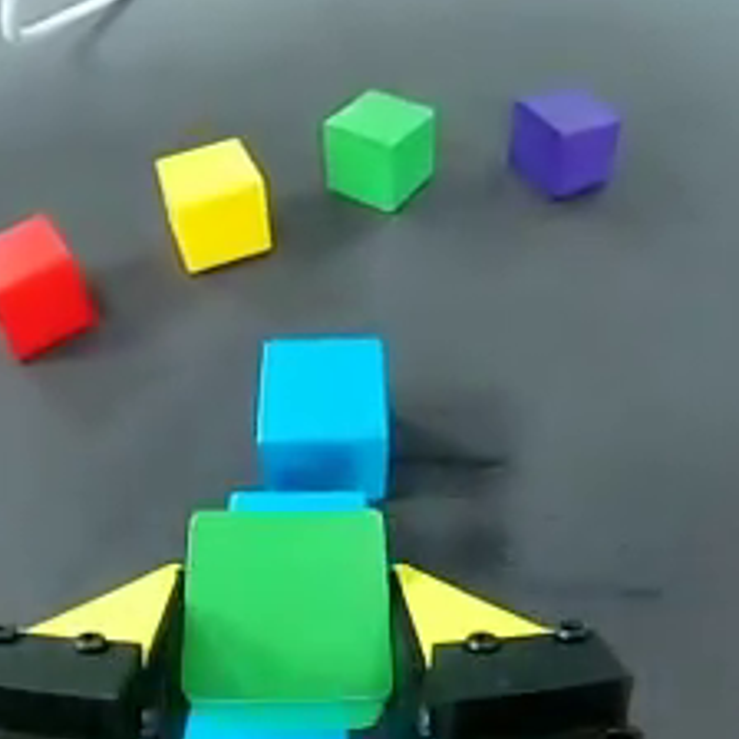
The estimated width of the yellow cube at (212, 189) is 33 mm.
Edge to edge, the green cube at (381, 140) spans 40 mm.
